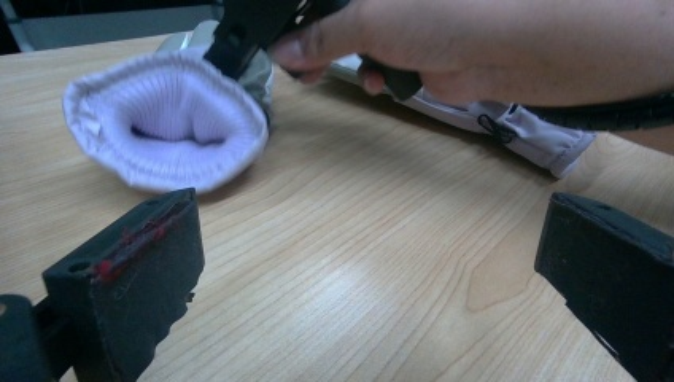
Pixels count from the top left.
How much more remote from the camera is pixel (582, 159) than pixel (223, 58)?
Roughly 0.076 m

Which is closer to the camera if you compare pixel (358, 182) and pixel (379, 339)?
Pixel (379, 339)

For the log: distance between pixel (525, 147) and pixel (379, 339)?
Roughly 0.173 m

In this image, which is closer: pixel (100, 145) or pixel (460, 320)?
Pixel (460, 320)

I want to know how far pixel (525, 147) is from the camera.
Roughly 0.234 m

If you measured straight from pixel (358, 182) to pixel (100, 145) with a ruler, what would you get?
Roughly 0.141 m

